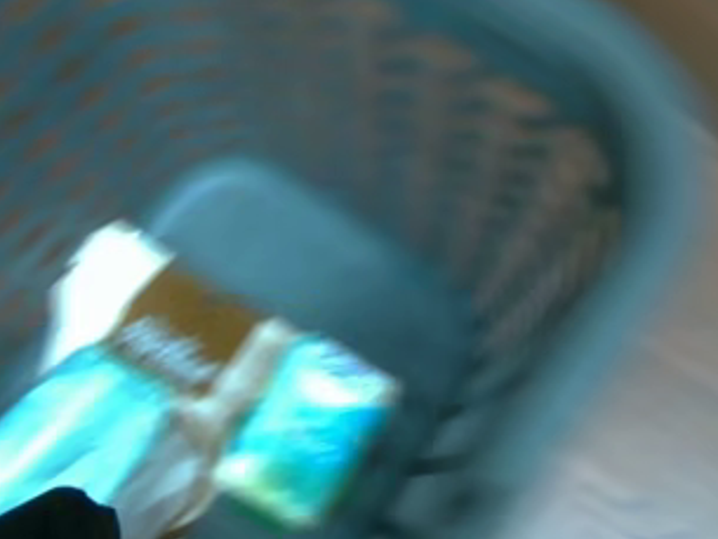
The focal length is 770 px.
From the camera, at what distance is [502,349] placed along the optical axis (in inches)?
15.28

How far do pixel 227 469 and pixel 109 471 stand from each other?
0.286 ft

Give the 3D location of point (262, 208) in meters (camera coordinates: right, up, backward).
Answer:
(-0.060, 0.040, -0.509)

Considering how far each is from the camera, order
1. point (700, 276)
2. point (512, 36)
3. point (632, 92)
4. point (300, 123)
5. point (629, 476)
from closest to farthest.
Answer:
point (632, 92) → point (512, 36) → point (300, 123) → point (629, 476) → point (700, 276)

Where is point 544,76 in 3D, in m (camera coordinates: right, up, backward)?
(0.067, 0.069, -0.265)

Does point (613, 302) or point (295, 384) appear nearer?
point (613, 302)

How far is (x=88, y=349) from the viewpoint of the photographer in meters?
0.45

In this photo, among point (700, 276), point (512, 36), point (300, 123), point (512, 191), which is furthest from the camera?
point (700, 276)

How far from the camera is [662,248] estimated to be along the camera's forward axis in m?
0.22

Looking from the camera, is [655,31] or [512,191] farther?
[655,31]

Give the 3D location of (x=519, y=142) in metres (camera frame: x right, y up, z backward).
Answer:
(0.066, 0.052, -0.308)

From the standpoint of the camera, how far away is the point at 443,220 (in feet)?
1.35

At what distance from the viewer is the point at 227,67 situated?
0.42 m

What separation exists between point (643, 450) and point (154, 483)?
0.971 feet

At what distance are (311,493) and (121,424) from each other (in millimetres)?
122

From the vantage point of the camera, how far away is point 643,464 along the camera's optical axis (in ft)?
1.55

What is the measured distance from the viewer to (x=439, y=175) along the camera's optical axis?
1.240ft

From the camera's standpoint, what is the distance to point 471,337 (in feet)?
1.52

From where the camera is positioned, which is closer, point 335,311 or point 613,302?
point 613,302

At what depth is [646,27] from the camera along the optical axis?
0.54 metres

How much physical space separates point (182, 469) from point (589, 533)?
246mm

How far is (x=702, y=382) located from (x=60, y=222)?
1.336 feet
